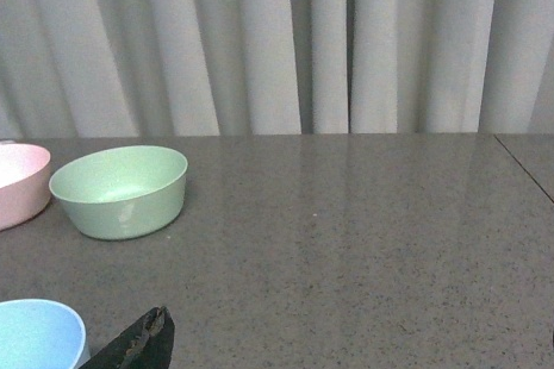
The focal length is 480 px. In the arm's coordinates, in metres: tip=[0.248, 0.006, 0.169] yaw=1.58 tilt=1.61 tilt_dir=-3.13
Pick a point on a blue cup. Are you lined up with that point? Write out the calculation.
Blue cup: pixel (0, 354)
Where the gripper would land if it went straight down: below the image
Error right in the image ≈ -0.160 m
Error up in the image ≈ 0.086 m
Image right, in the arm's axes = (cos(yaw), sin(yaw)) = (cos(1.58), sin(1.58)) = (-0.009, 1.000)
Image up, in the arm's axes = (-sin(yaw), cos(yaw)) = (-1.000, -0.009)
Move = error right × image right + error up × image up = -0.160 × (-0.009, 1.000) + 0.086 × (-1.000, -0.009) = (-0.085, -0.161) m
Target = tip + move = (0.248, 0.006) + (-0.085, -0.161) = (0.163, -0.155) m
Length of the move = √((-0.085)² + (-0.161)²) = 0.182 m
Lined up (within 0.02 m)? 0.182 ≥ 0.02, so no
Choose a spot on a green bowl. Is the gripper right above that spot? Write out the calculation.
Green bowl: pixel (123, 204)
Where the gripper would land if it went straight down: below the image
Error right in the image ≈ -0.165 m
Error up in the image ≈ 0.261 m
Image right, in the arm's axes = (cos(yaw), sin(yaw)) = (cos(1.58), sin(1.58)) = (-0.009, 1.000)
Image up, in the arm's axes = (-sin(yaw), cos(yaw)) = (-1.000, -0.009)
Move = error right × image right + error up × image up = -0.165 × (-0.009, 1.000) + 0.261 × (-1.000, -0.009) = (-0.260, -0.167) m
Target = tip + move = (0.248, 0.006) + (-0.260, -0.167) = (-0.012, -0.161) m
Length of the move = √((-0.260)² + (-0.167)²) = 0.309 m
Lined up (within 0.02 m)? 0.309 ≥ 0.02, so no
